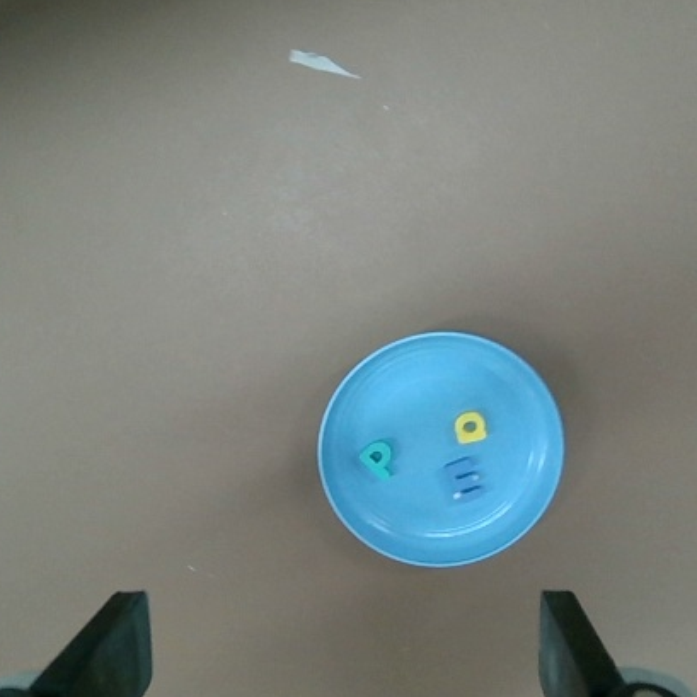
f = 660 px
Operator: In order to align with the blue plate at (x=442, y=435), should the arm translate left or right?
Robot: right
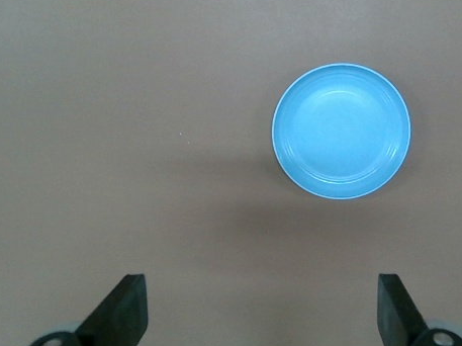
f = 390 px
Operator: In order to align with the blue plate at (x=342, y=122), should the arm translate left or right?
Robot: right
